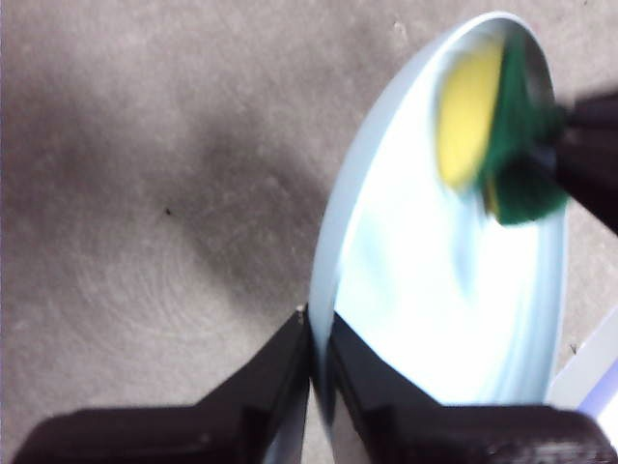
- I'd like the distance from the camera to the surface at [48, 177]. Answer in a sentence.
- It's 23.0 cm away.
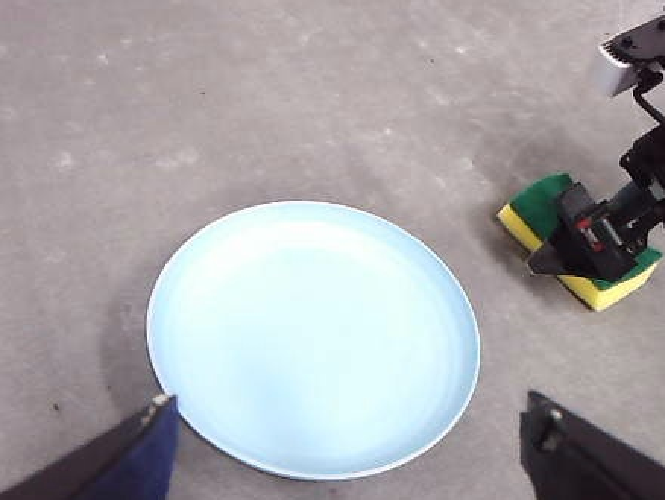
- I'd like the distance from the camera to the plate @ [313, 338]. Answer in a sentence.
- It's 42.9 cm away.
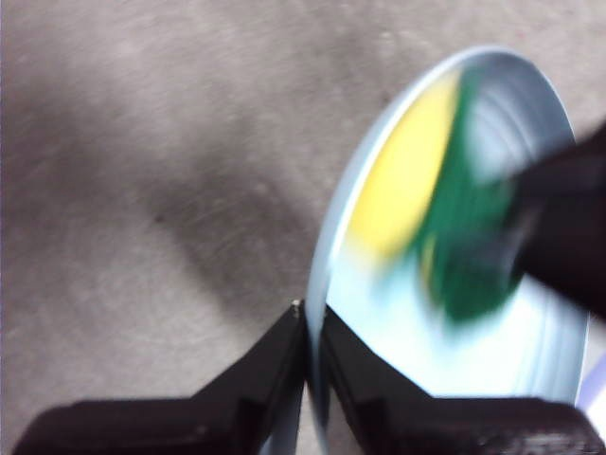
- I'd like the distance from the camera to the plate @ [445, 360]. Answer in a sentence.
- It's 17.8 cm away.
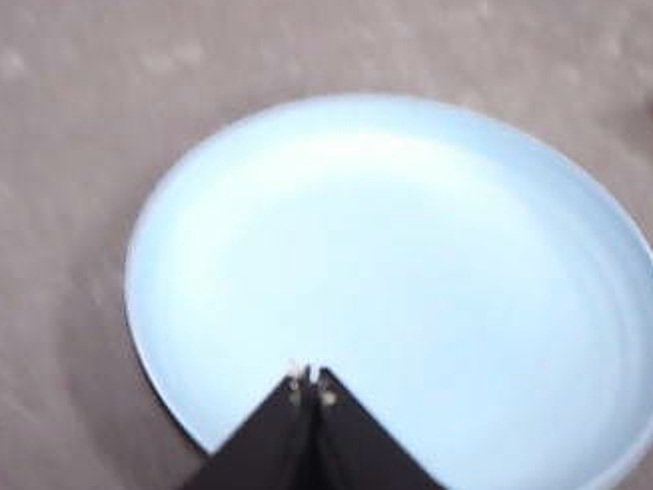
- I'd like the distance from the camera to the surface at [354, 315]. Answer in a sentence.
- It's 34.9 cm away.
